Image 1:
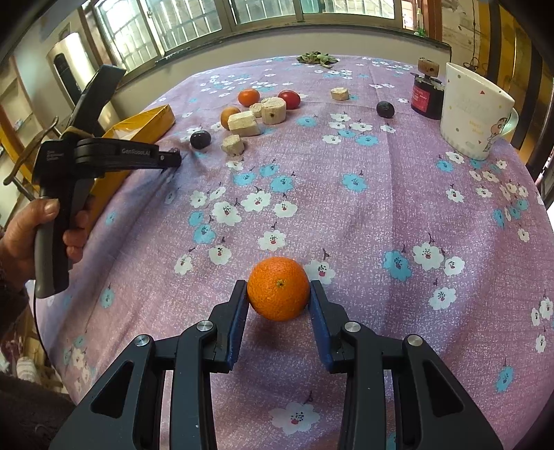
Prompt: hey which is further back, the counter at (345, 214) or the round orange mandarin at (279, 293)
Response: the counter

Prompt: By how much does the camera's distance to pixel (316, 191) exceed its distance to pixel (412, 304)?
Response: approx. 6.7 centimetres

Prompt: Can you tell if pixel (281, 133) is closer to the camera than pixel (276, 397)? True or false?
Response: false

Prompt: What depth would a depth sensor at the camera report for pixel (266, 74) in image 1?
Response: approx. 42.0 centimetres

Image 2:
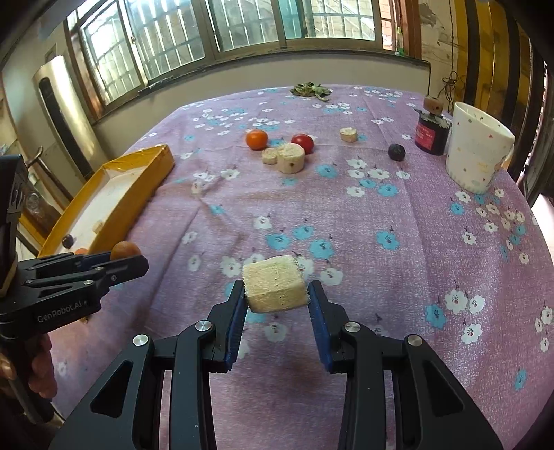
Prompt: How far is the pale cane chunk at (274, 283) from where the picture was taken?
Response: approx. 11.0 centimetres

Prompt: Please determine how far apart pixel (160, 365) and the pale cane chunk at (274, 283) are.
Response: approx. 7.0 centimetres

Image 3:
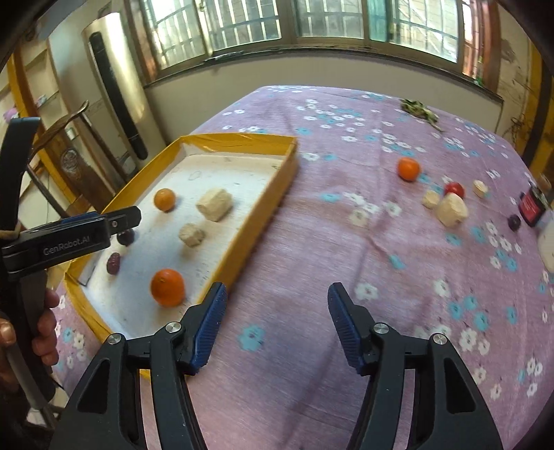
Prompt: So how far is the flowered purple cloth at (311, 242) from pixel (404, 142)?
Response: approx. 28.7 centimetres

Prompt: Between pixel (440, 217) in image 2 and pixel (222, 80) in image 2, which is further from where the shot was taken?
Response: pixel (222, 80) in image 2

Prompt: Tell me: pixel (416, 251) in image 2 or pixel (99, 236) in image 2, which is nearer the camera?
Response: pixel (416, 251) in image 2

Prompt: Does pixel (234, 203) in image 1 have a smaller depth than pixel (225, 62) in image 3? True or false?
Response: true

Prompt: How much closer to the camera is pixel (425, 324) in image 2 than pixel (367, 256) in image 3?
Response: 6.9 centimetres

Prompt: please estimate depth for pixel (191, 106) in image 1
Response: approx. 38.2 centimetres

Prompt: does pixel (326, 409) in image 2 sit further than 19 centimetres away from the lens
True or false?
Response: false

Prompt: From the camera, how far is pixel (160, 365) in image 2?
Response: approx. 6.2 centimetres

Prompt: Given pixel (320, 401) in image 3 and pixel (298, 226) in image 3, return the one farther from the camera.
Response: pixel (298, 226) in image 3

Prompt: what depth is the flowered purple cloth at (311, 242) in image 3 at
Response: approx. 21.2 centimetres

